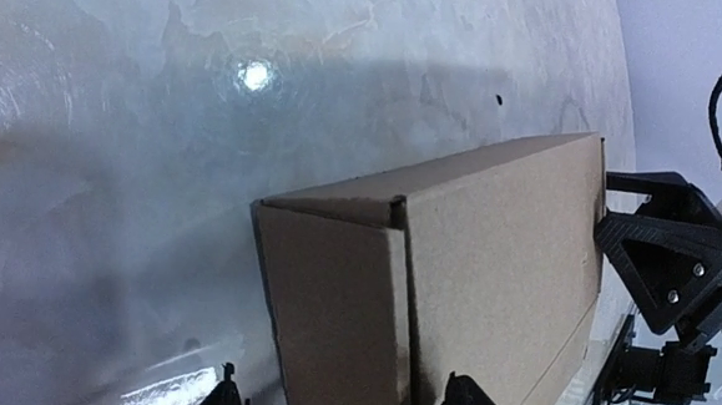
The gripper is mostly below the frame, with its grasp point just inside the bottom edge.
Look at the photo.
Operator: Left/right offset of the box at (410, 276) with respect to the end effector?
Robot: In the left-right direction, the box at (410, 276) is displaced from the claw by 0.6 inches right.
Operator: Determine the axial distance between the fingertips and the box at (410, 276).
Robot: Along the gripper's pointing direction, the box at (410, 276) lies ahead of the fingertips by 0.5 inches.
Operator: Which one, up or down in the camera frame, makes the tool point straight at the box at (410, 276)?
Robot: To line up on the box at (410, 276), the camera view shows the gripper should go up.
